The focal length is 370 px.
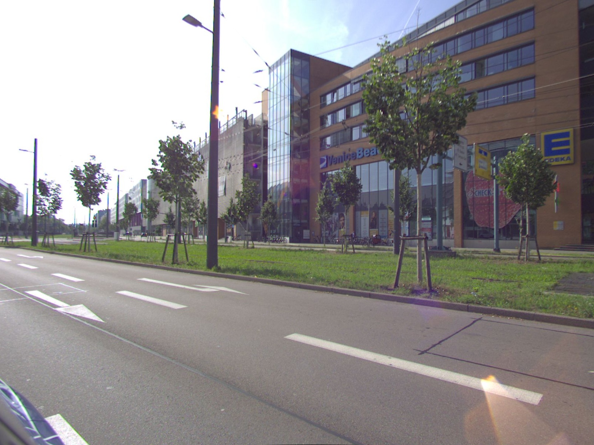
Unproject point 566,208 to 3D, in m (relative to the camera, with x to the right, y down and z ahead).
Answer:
(23.41, -1.19, 31.07)

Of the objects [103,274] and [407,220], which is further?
[407,220]

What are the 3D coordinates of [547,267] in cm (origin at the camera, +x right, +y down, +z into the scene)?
(1099, 191, 1574)

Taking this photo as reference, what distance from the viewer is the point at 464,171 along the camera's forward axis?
76.0 feet

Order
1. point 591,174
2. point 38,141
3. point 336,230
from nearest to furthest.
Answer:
point 38,141
point 336,230
point 591,174

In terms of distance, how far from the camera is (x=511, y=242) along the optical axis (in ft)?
113

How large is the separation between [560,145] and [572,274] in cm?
2367

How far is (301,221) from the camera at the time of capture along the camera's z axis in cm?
5819

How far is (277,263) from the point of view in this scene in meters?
18.8

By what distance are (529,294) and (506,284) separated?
2.66 m

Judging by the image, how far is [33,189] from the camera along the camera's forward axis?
114 feet

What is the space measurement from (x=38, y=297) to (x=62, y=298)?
75cm

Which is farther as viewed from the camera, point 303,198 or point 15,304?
point 303,198

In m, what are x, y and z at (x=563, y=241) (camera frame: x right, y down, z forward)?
(23.20, 1.66, 31.17)

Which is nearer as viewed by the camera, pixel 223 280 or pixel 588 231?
pixel 223 280

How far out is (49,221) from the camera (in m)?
32.9

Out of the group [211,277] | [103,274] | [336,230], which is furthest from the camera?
[336,230]

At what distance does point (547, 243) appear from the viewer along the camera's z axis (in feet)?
105

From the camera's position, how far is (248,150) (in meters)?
70.9

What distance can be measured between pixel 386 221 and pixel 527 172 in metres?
27.9

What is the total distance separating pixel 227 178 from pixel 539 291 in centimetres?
7260

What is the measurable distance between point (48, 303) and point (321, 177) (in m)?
49.8

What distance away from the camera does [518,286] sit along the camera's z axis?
998cm
